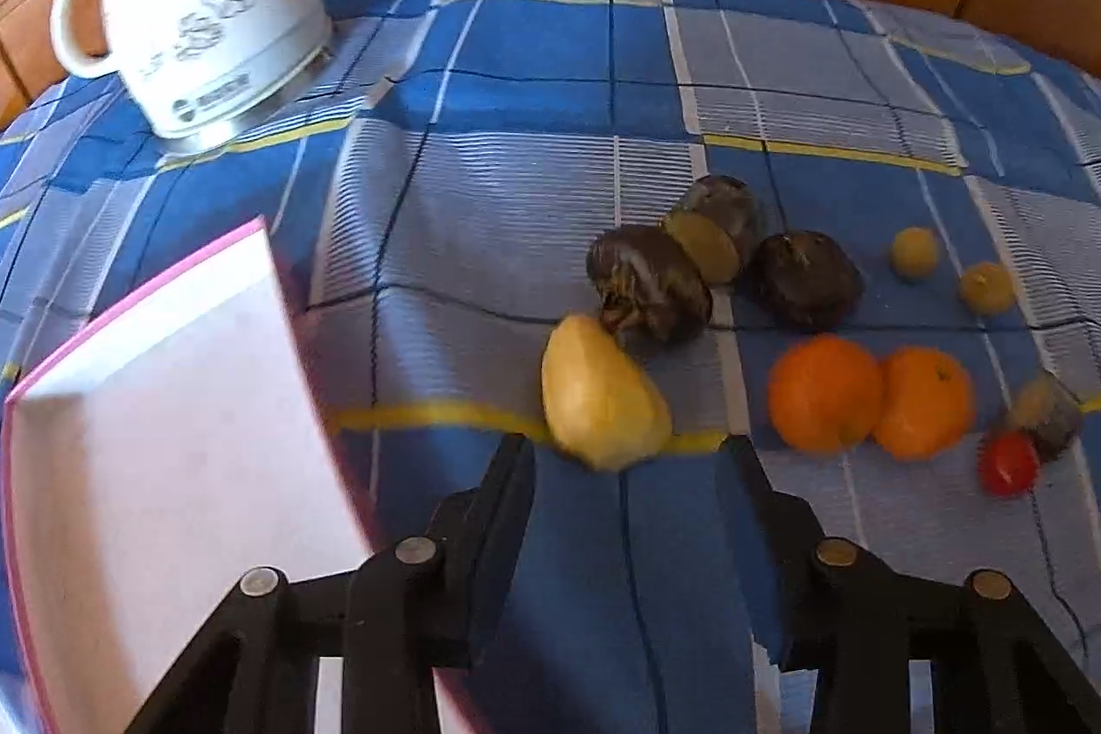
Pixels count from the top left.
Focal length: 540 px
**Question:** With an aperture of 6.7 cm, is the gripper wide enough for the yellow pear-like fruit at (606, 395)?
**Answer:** yes

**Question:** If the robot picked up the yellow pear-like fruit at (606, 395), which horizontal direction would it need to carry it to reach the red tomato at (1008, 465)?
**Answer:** right

